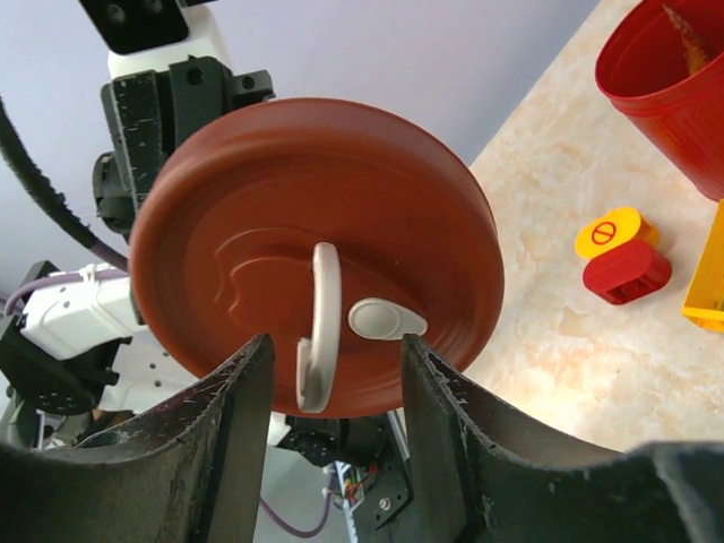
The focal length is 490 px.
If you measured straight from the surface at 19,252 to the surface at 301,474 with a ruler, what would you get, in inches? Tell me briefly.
The distance from the surface at 19,252 to the surface at 301,474 is 21.2 in.
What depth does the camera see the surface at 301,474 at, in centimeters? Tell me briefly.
The z-distance from the camera to the surface at 301,474 is 74.9 cm.
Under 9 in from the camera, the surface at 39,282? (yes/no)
no
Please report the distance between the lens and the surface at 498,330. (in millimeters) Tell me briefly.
The surface at 498,330 appears at a camera distance of 553 mm.
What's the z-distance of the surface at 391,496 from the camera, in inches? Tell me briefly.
The estimated depth of the surface at 391,496 from the camera is 22.2 in.
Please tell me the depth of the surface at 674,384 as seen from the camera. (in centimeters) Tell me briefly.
Along the camera's viewing axis, the surface at 674,384 is 38.2 cm out.
